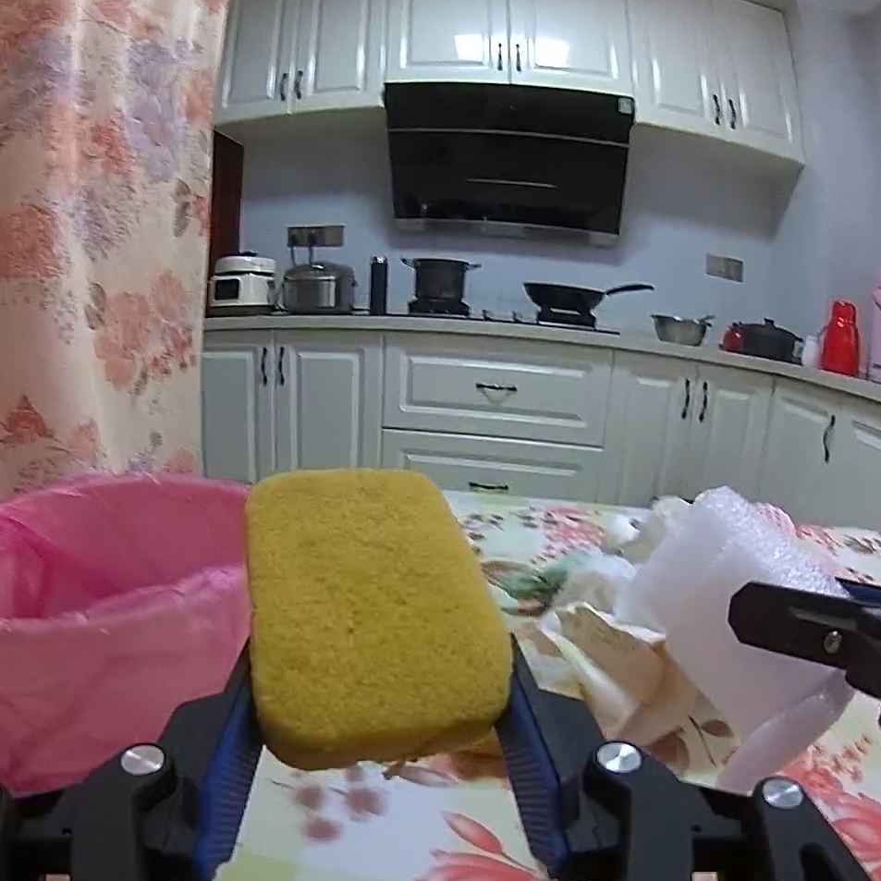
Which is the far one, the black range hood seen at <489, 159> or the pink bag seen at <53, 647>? The more distant is the black range hood.
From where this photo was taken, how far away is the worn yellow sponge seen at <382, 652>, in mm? Roughly 103 mm.
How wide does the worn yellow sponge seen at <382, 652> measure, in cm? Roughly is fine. About 5 cm across.
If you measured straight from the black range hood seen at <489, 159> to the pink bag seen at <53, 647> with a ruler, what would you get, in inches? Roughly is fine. About 86 in, straight-line.
